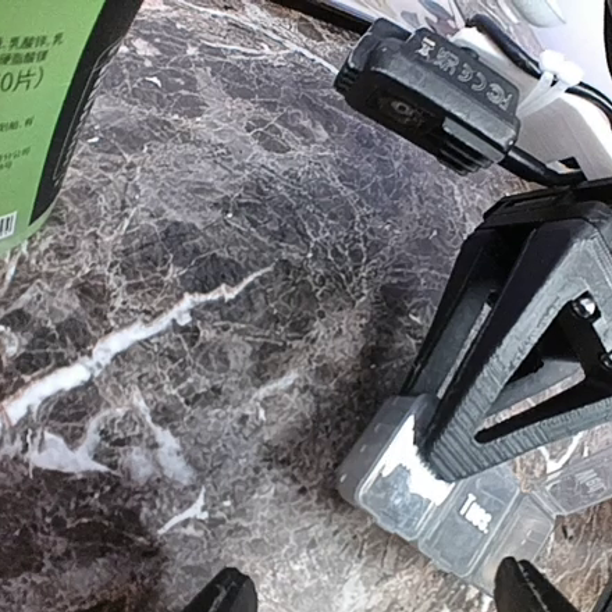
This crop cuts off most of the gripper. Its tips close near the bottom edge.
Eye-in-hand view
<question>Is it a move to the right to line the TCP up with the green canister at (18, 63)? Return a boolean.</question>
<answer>False</answer>
